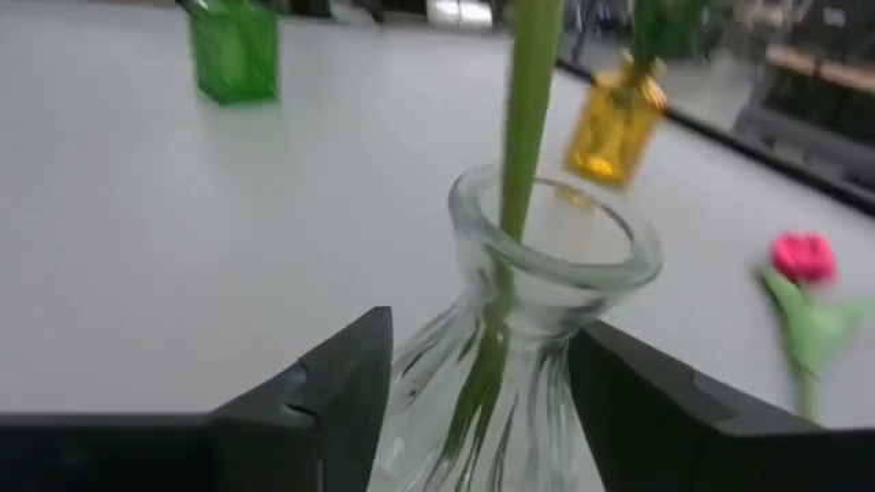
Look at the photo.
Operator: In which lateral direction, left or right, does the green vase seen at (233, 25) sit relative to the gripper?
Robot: I'm going with left.
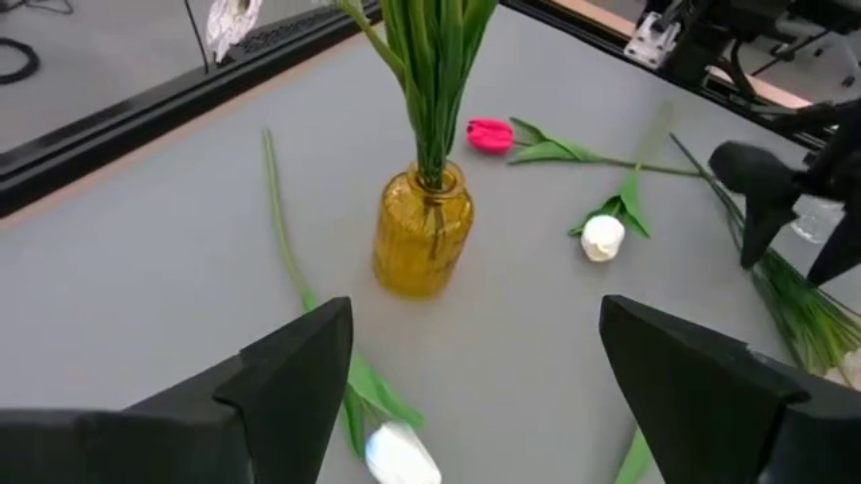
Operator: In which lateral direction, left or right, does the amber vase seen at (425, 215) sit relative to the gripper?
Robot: I'm going with left.
